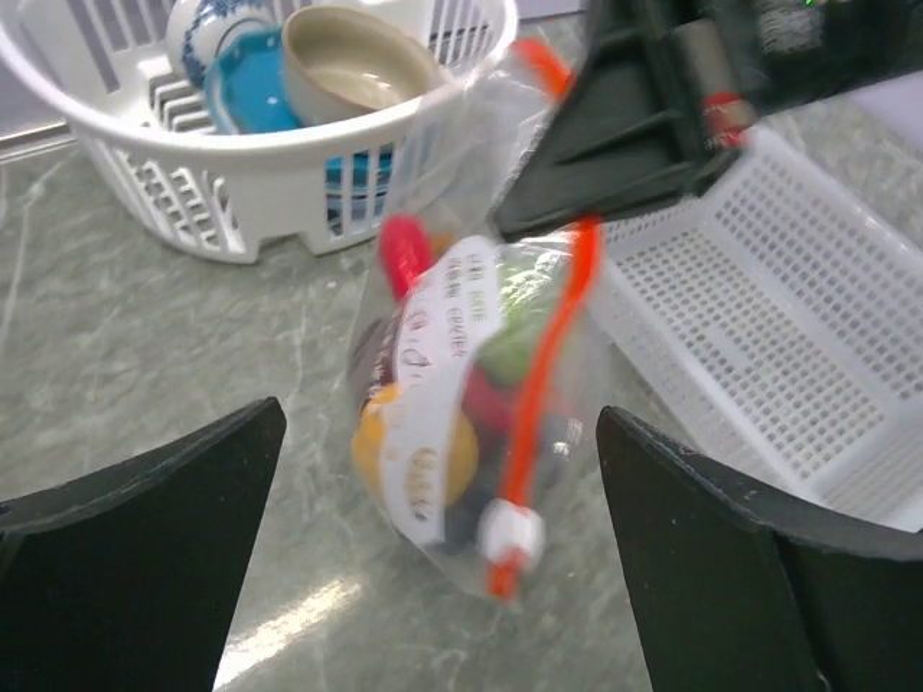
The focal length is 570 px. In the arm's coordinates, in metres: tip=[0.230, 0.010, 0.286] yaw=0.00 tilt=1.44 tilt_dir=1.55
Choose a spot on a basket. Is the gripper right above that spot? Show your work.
Basket: pixel (212, 195)
Where the gripper would land: (405, 591)
Offset right in the picture ~ -0.164 m
Offset up in the picture ~ 0.258 m
Picture right, in the arm's axes = (cos(yaw), sin(yaw)) = (cos(0.00), sin(0.00)) = (1.000, 0.000)
Picture up, in the arm's axes = (-sin(yaw), cos(yaw)) = (0.000, 1.000)
Move = offset right * picture right + offset up * picture up = -0.164 * (1.000, 0.000) + 0.258 * (0.000, 1.000) = (-0.164, 0.258) m
Goal = tip + move = (0.230, 0.010) + (-0.164, 0.258) = (0.066, 0.268) m
Length of the move = sqrt((-0.164)**2 + 0.258**2) = 0.306 m
Lined up (within 0.02 m)? 0.306 >= 0.02, so no
